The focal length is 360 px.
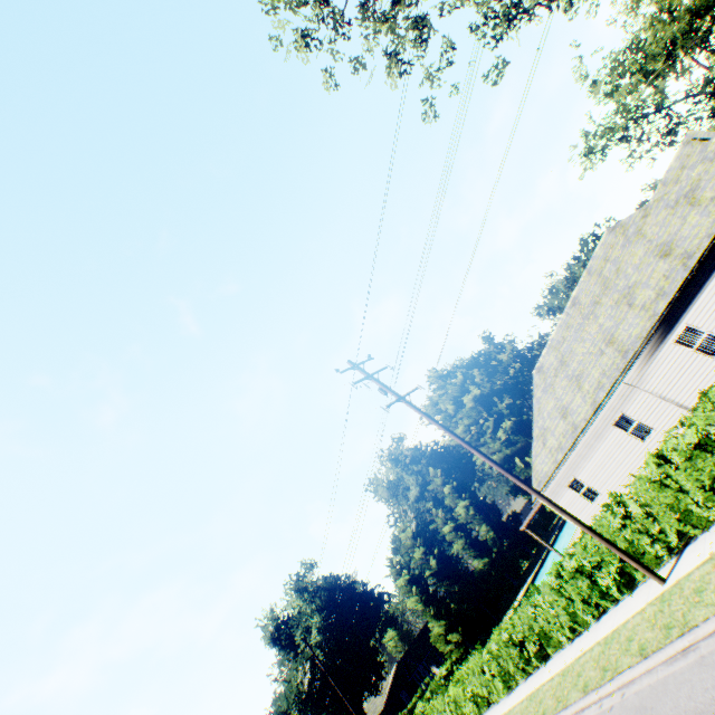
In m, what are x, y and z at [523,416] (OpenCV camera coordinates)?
(22.12, 7.82, 47.66)

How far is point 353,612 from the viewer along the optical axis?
5028cm

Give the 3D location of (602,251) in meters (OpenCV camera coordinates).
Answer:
(13.77, -5.93, 20.08)

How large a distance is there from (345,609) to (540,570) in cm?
2974

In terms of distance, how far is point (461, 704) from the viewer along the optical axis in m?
19.0

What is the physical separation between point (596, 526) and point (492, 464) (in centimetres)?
342

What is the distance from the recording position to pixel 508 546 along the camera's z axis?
4688 cm

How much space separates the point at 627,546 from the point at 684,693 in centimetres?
456

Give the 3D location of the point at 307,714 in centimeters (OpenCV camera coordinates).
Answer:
(-599, 4300, 4306)

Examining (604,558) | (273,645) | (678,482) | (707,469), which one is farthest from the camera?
(273,645)

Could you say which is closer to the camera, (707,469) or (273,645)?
(707,469)

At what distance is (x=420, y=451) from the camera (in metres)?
67.9

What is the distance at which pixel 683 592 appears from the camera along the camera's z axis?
816cm

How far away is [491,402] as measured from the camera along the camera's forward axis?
175 ft

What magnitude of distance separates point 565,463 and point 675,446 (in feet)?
42.5

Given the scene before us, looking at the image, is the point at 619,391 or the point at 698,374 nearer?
the point at 698,374

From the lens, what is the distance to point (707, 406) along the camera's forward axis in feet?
27.8

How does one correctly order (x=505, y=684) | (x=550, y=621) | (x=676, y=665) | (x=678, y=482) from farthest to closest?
(x=505, y=684), (x=550, y=621), (x=678, y=482), (x=676, y=665)

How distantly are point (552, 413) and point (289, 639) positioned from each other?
160 feet

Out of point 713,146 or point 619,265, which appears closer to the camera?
point 713,146

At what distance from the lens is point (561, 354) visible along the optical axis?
2238cm

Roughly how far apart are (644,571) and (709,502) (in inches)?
98.5

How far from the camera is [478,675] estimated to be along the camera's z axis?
17.4 meters
